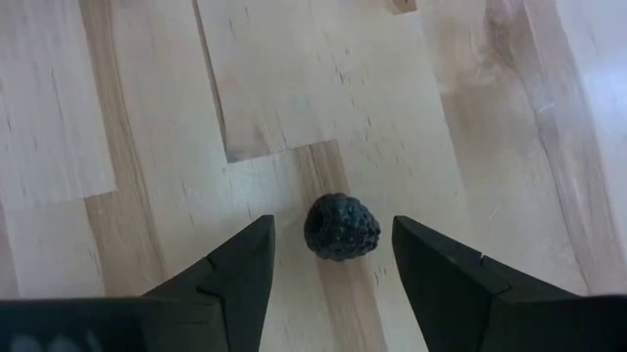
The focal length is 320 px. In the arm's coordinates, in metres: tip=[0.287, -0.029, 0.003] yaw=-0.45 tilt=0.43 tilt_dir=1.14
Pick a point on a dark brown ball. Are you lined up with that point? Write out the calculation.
Dark brown ball: pixel (341, 227)
Where the gripper would land: (343, 229)
Offset right in the image: about 0.000 m
Offset up in the image: about 0.001 m
Image right, in the arm's axes = (cos(yaw), sin(yaw)) = (cos(-0.45), sin(-0.45)) = (0.900, -0.435)
Image up, in the arm's axes = (-sin(yaw), cos(yaw)) = (0.435, 0.900)
Move = offset right * image right + offset up * image up = 0.000 * (0.900, -0.435) + 0.001 * (0.435, 0.900) = (0.000, 0.001) m
Goal = tip + move = (0.287, -0.029) + (0.000, 0.001) = (0.287, -0.028) m
Distance to move = sqrt(0.000^2 + 0.001^2) = 0.001 m
Lined up (within 0.02 m)? 0.001 < 0.02, so yes
